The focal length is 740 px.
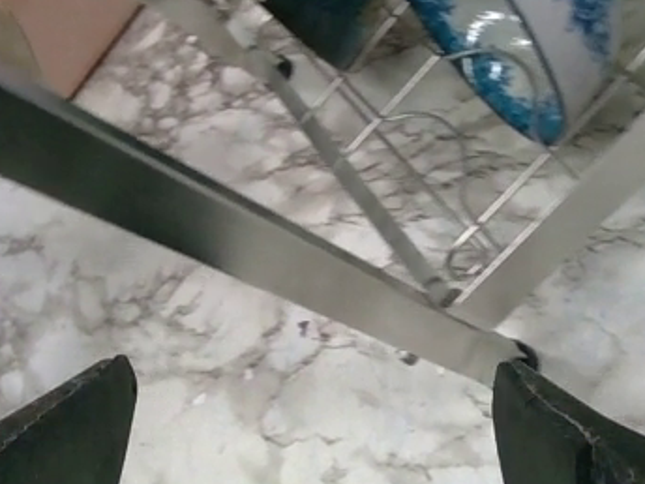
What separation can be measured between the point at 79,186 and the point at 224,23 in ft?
0.971

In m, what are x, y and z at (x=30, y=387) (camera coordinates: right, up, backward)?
(-0.228, -0.114, -0.572)

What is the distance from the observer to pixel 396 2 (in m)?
0.352

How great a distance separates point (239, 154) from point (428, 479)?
254mm

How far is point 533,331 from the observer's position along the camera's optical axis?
30.7cm

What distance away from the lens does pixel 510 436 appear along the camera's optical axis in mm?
128

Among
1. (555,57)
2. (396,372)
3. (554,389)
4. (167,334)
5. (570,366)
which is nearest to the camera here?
(554,389)

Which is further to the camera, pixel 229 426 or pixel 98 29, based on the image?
pixel 98 29

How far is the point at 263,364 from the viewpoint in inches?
16.04

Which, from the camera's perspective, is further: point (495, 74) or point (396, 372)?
point (396, 372)

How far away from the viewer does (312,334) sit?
0.390 meters

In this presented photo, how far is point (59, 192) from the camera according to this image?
163 mm

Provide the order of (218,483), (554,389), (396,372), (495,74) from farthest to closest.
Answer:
(218,483)
(396,372)
(495,74)
(554,389)

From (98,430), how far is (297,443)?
0.256 meters

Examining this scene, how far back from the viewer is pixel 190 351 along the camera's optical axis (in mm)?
455

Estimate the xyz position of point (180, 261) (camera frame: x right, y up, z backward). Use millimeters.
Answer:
(-94, -13, -491)

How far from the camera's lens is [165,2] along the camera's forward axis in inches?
16.40

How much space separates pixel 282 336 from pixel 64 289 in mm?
256

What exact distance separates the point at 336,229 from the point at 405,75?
92 millimetres

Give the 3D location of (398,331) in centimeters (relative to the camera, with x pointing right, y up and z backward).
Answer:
(2.5, -3.0, -24.5)

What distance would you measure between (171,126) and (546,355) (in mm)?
352

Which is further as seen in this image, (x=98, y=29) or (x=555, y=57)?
(x=98, y=29)

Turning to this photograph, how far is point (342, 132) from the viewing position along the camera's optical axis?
0.426 metres
